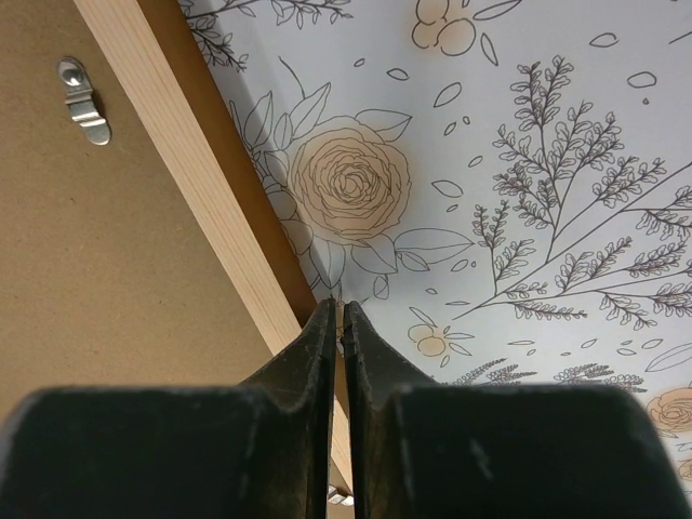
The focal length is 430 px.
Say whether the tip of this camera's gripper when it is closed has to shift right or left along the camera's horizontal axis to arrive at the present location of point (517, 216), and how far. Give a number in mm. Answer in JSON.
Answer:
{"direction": "right", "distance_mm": 57}

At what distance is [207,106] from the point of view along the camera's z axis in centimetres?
11.7

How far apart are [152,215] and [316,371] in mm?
86

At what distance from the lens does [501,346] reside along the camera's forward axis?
16.1 centimetres

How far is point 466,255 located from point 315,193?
5.5 cm

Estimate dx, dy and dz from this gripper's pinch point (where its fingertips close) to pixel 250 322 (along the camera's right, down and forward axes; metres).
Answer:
(-0.034, 0.006, 0.012)

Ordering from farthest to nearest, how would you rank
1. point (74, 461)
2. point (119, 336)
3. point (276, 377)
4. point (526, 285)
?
point (119, 336), point (526, 285), point (276, 377), point (74, 461)

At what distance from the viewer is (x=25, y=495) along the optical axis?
0.03 meters

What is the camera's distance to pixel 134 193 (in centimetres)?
13.5

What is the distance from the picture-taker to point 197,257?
0.485 ft

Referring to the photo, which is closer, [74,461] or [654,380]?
[74,461]

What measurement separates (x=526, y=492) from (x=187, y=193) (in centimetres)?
11.4

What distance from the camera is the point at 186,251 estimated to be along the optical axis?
5.77 inches

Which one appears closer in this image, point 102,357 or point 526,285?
point 526,285

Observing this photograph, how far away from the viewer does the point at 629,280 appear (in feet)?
0.46

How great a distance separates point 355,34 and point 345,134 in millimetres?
27

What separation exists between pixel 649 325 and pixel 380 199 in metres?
0.11

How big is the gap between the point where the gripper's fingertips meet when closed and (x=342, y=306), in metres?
0.01

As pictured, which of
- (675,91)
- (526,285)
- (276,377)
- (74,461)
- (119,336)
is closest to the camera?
(74,461)

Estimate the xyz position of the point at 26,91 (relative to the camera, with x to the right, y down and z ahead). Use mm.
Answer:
(-93, -50, 123)

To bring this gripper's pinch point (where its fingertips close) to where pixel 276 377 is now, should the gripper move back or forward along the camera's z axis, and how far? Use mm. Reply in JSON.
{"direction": "back", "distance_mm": 67}

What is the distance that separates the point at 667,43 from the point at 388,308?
0.11 m

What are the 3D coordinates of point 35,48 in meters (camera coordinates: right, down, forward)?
(-0.086, -0.059, 0.117)

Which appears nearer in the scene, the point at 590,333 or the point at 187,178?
the point at 187,178

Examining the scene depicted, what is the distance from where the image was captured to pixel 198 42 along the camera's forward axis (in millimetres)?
118

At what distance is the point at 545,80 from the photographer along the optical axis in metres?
0.11

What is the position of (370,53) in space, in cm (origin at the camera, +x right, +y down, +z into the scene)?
(0.7, -5.6, 11.4)
